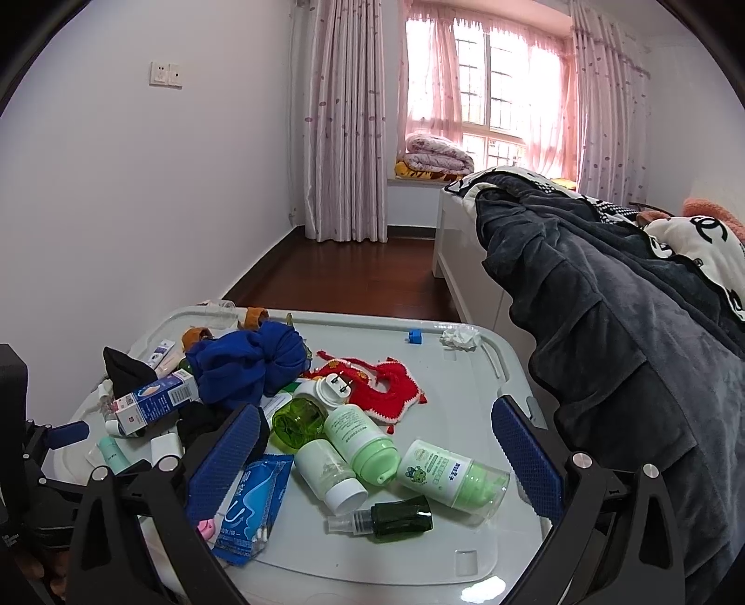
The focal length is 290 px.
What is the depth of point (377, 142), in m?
1.570
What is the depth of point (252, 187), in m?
1.236
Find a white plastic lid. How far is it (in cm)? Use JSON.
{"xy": [348, 494], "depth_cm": 20.0}
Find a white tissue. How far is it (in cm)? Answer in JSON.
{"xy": [461, 337], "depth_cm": 40.4}
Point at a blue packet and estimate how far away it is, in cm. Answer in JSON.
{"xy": [260, 492], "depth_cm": 20.2}
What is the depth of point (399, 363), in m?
0.385
